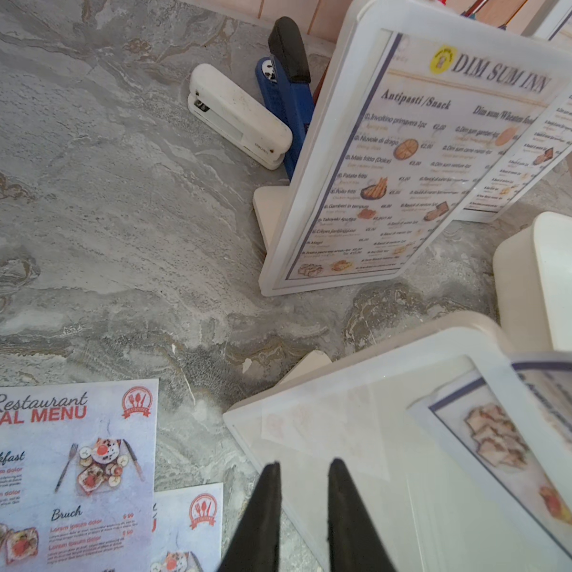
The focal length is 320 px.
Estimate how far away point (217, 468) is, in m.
0.252
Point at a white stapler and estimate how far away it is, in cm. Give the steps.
Location: (222, 104)
Endpoints: (223, 135), (251, 97)
Size in the image = sqrt((251 - 223)^2 + (135 - 97)^2) = 47 px
True size ≈ 4.4 cm
Depth = focal length * true size / size in the image = 320 * 4.4 / 47 = 30.0 cm
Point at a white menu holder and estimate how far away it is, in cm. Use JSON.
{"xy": [438, 86], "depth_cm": 16.5}
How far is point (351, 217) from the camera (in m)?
0.235
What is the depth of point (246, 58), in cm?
36.1
